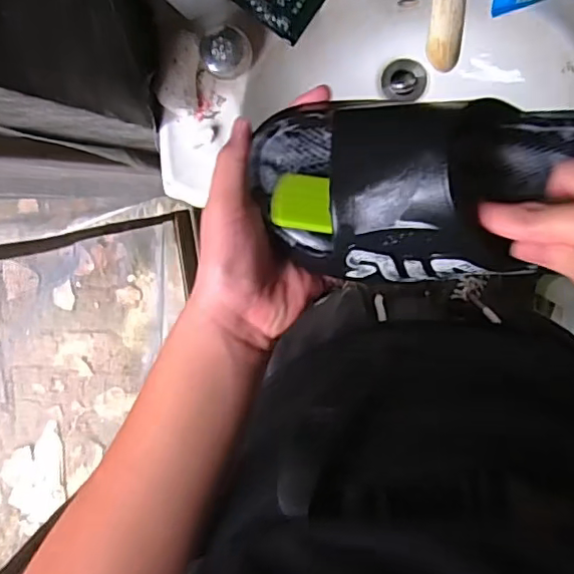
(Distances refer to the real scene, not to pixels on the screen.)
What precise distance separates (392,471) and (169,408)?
5.67 inches

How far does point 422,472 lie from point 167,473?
0.505 feet

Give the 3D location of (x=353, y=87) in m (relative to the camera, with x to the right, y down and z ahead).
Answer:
(0.090, -0.268, 0.747)

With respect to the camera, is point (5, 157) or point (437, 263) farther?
point (5, 157)

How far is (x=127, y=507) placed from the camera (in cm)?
35.0

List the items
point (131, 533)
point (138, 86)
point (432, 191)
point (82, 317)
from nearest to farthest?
point (432, 191)
point (131, 533)
point (138, 86)
point (82, 317)

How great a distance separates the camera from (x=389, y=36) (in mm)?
705

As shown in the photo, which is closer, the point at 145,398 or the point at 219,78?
the point at 145,398

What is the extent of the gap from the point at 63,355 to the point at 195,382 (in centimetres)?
135.4

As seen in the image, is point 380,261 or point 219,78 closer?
point 380,261

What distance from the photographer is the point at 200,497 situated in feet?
1.17

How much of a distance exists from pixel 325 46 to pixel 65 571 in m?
0.62

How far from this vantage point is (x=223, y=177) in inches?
14.50

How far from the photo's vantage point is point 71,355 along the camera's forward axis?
62.98 inches

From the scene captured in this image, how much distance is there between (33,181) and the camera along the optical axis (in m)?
0.70

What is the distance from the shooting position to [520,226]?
0.31 m

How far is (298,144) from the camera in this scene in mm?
381

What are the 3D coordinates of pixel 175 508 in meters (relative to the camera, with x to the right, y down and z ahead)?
(-0.066, 0.130, 0.354)

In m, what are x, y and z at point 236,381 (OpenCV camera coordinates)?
(-0.032, 0.060, 0.373)

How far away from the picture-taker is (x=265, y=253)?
0.38 meters

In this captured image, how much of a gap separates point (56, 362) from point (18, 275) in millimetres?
260

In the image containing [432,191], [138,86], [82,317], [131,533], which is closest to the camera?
[432,191]

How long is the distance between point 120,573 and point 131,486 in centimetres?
4.5
